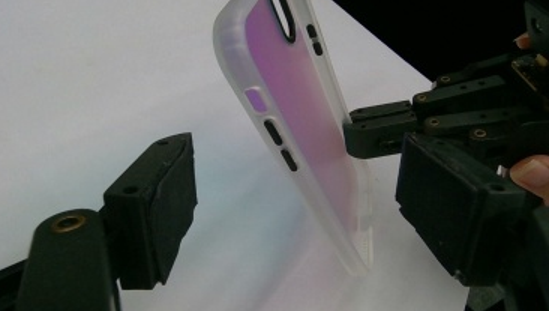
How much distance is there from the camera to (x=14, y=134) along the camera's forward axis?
202 mm

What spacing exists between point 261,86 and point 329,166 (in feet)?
0.263

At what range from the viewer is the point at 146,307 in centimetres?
17.7

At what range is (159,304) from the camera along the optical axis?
181 mm

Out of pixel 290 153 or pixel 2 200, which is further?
pixel 2 200

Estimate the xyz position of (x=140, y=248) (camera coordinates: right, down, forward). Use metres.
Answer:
(-0.030, 0.021, 0.072)

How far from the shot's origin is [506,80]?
0.591ft

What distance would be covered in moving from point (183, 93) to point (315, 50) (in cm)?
15.7

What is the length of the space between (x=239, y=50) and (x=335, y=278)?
0.644 feet

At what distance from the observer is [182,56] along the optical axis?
31.2 cm

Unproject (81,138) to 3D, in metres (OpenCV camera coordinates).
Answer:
(-0.131, -0.011, 0.219)

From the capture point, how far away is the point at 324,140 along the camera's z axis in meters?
0.163

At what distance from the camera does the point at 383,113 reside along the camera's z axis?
0.609ft

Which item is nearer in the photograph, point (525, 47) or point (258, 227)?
point (525, 47)

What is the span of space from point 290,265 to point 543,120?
0.168 m

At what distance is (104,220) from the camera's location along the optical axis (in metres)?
0.071

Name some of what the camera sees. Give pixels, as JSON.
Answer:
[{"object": "case", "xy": [297, 126]}]

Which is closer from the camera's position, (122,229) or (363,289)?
(122,229)
